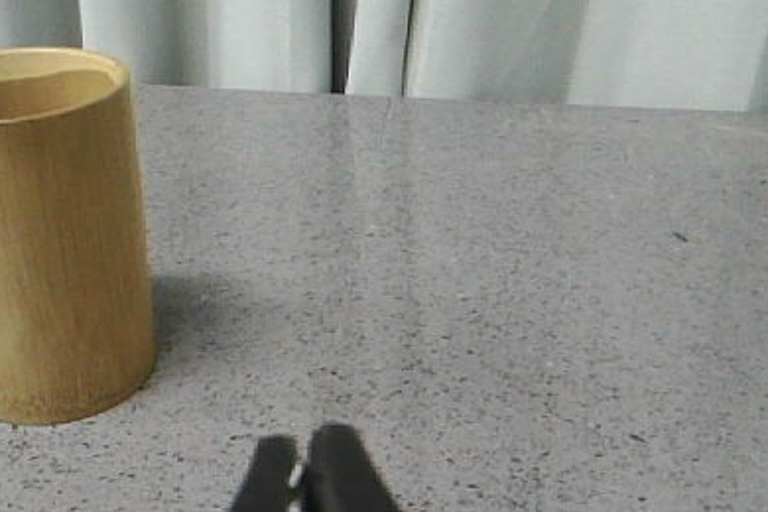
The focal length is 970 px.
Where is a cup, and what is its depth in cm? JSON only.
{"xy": [20, 134], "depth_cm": 32.1}
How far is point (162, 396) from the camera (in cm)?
39.6
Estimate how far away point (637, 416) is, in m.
0.385
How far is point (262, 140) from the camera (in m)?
0.628
